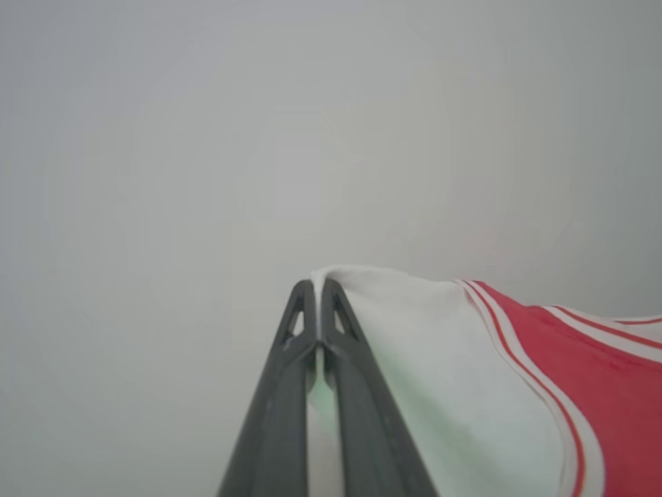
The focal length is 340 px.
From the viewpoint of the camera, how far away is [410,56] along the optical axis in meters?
0.344

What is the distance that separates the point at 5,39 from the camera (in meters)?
0.275

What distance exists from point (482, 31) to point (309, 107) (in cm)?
19.9

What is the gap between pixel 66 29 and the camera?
286mm

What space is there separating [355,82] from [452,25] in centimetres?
12.0

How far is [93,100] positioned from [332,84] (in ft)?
0.748

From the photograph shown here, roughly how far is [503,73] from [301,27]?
217mm

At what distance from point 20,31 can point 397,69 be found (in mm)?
360

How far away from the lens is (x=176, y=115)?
31.3 centimetres

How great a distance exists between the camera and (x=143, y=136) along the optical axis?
0.311m

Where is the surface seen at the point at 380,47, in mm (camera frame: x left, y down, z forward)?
(-51, -206, 341)

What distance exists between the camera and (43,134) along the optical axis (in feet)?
0.950

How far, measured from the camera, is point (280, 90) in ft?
1.077

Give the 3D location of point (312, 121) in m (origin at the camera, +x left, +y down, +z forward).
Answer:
(0.020, -0.130, 0.341)

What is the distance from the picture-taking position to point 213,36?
1.020 ft

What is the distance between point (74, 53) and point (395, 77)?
12.16 inches

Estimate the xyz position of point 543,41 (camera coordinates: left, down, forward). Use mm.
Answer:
(-226, -220, 351)

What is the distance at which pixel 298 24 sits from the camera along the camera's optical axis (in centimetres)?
32.5
